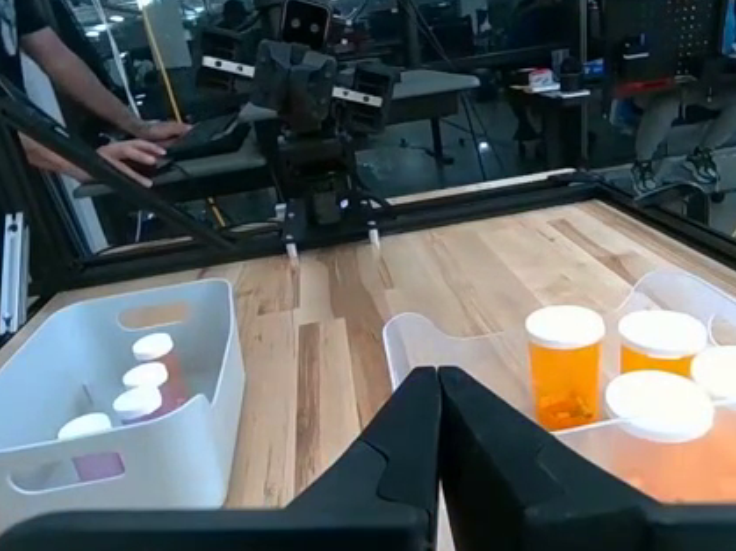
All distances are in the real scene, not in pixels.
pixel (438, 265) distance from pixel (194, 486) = 0.39 meters
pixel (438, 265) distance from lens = 0.63 meters
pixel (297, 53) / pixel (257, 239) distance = 0.27 meters
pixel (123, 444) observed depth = 0.29 meters
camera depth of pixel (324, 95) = 0.53 meters
